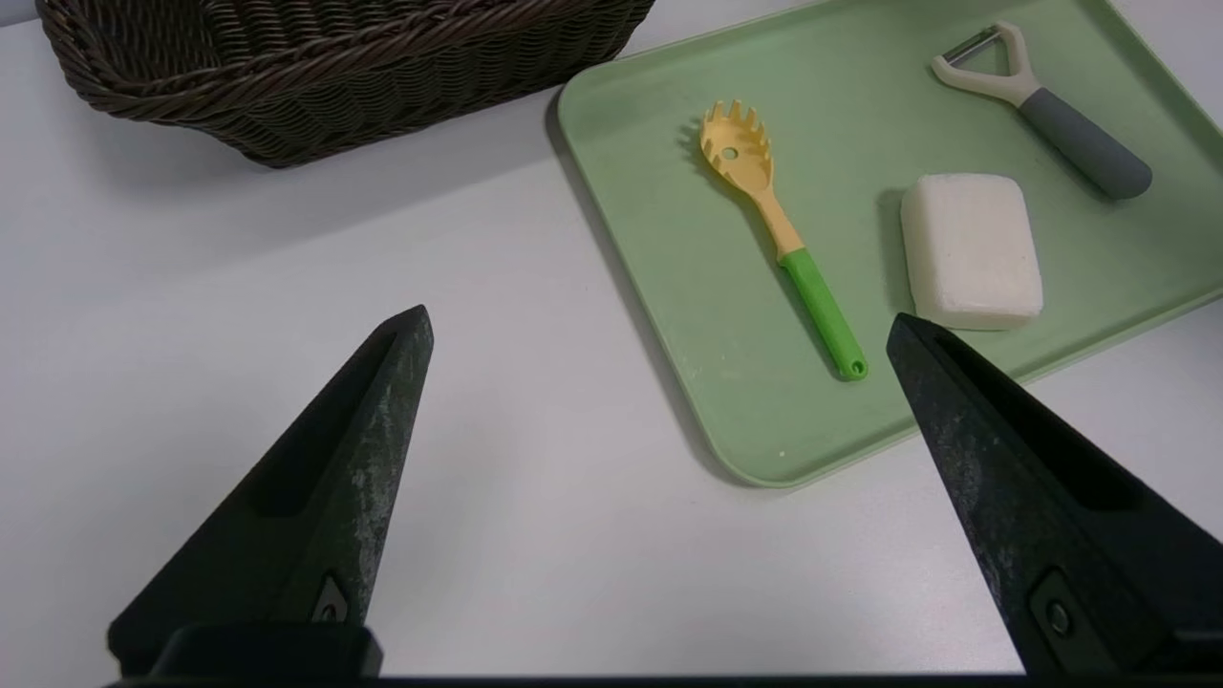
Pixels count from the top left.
narrower than 10 cm, the white soap bar? Yes
Would you say the tray at pixel (872, 127) or the white soap bar is farther from the camera? The tray
